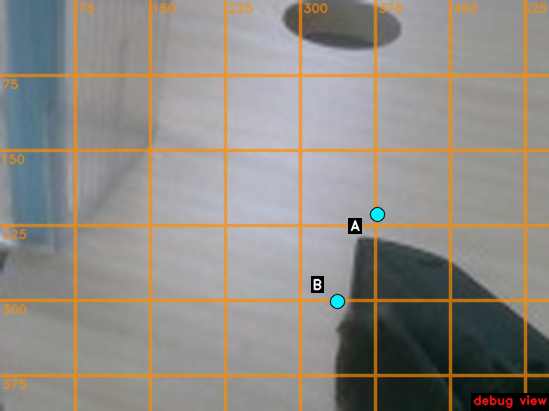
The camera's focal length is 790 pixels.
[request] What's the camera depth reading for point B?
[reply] 22.2 cm
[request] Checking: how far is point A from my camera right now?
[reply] 25.3 cm
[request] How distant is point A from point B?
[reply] 4.1 cm
